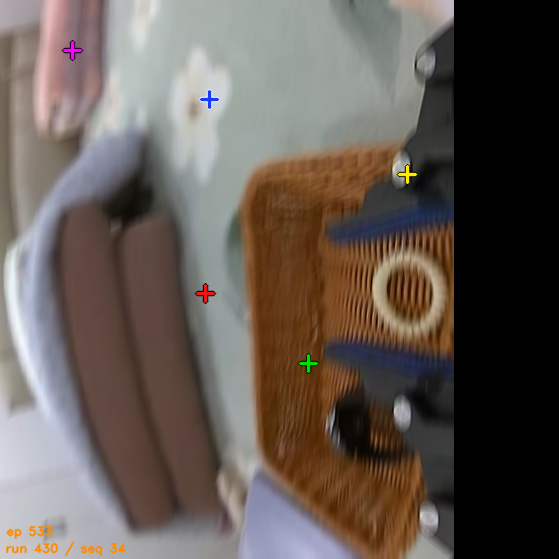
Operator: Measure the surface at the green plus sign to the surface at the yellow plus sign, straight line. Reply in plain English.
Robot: distance from the surface at the green plus sign to the surface at the yellow plus sign is roughly 263 millimeters
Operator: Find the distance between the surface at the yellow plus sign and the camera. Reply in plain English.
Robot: The surface at the yellow plus sign is at a depth of 76 millimeters.
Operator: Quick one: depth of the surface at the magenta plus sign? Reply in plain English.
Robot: In this image, the depth of the surface at the magenta plus sign is roughly 916 millimeters.
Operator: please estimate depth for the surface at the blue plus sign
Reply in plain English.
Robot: The camera sees the surface at the blue plus sign at a depth of 425 millimeters.
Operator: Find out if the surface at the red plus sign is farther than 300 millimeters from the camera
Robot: Yes
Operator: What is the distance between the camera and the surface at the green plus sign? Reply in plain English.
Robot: Along the camera's viewing axis, the surface at the green plus sign is 316 millimeters out.
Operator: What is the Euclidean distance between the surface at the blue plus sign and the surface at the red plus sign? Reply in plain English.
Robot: The estimated distance from the surface at the red plus sign to the surface at the blue plus sign is 284 millimeters.
